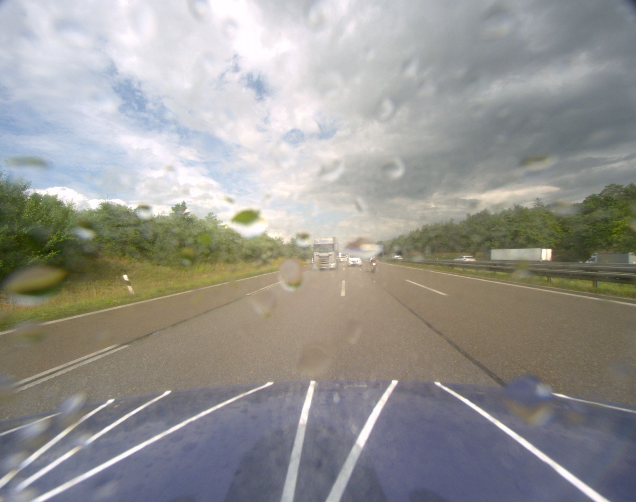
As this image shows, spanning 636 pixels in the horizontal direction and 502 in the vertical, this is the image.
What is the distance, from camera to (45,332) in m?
5.68

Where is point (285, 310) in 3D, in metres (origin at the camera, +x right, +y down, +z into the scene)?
(-1.05, 1.90, 7.65)

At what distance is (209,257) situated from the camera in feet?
87.6

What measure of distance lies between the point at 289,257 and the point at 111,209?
1764 inches

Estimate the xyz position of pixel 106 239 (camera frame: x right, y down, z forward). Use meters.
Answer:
(-15.22, -0.82, 17.09)

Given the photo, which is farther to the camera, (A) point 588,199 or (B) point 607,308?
(A) point 588,199

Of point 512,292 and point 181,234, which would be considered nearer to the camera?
point 512,292

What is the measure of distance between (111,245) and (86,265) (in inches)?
114

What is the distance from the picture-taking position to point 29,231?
10549 mm

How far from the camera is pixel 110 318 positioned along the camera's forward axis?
22.6 ft

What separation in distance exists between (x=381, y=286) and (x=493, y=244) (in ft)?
257

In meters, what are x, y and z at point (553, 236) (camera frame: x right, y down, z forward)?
(58.59, -3.42, 61.71)

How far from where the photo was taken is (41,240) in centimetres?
1271

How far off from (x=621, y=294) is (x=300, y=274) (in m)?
19.0

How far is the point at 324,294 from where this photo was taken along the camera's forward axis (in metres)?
10.6

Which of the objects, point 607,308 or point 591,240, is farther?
point 591,240

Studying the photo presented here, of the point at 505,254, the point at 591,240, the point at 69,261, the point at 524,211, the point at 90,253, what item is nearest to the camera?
the point at 69,261

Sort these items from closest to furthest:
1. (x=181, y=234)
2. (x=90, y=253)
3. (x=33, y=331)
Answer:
(x=33, y=331)
(x=90, y=253)
(x=181, y=234)

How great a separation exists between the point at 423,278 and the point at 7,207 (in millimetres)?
23149

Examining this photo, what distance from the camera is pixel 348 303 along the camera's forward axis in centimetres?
859

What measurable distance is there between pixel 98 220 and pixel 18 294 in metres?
8.43

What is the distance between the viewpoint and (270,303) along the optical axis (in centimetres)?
859

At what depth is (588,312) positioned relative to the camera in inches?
255
